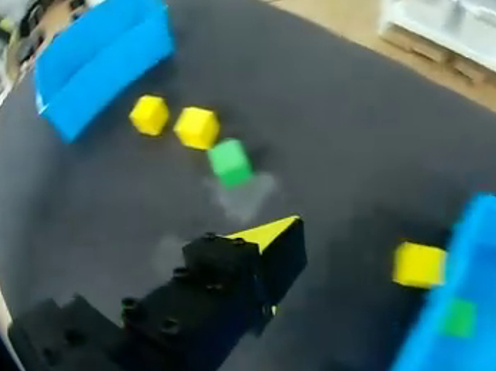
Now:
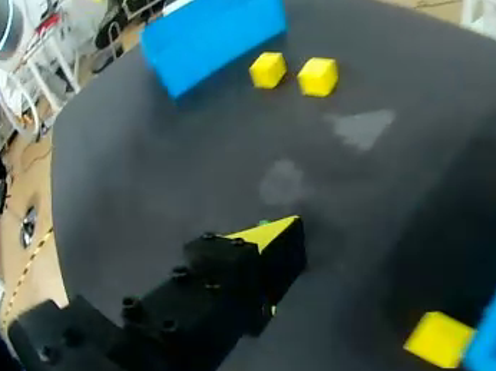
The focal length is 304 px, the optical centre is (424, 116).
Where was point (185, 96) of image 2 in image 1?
[75, 139]
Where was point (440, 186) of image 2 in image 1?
[323, 270]
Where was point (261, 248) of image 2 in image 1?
on the gripper
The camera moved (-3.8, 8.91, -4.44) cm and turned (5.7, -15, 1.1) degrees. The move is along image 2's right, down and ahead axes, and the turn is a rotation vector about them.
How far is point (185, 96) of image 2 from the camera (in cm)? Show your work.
In image 1: (75, 139)
Lens distortion: too large to triangulate
Depth ≈ 32.6 cm
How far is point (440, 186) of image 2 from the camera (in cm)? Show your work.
In image 1: (323, 270)
Lens distortion: too large to triangulate
Depth ≈ 26.3 cm
